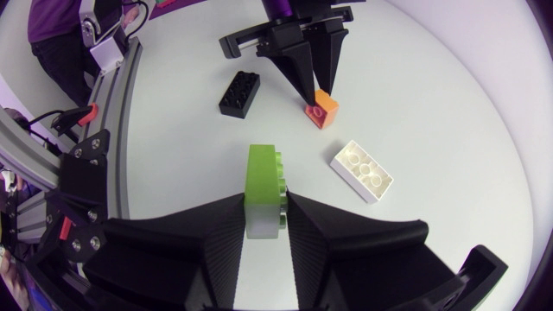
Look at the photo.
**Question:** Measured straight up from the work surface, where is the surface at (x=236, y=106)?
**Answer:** It's 18 millimeters up.

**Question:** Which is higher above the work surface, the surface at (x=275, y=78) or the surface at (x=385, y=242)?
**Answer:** It's the surface at (x=385, y=242).

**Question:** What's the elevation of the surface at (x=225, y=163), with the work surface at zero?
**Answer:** It's 0 millimeters up.

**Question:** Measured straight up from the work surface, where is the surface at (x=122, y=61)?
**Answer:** It's 40 millimeters up.

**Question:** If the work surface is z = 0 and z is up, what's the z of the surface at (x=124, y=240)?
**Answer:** It's 140 millimeters up.

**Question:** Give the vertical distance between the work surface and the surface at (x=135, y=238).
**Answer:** Its height is 142 millimeters.

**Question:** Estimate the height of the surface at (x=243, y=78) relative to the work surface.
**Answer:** Its height is 19 millimeters.

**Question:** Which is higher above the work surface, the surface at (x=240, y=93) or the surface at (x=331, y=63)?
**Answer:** It's the surface at (x=331, y=63).

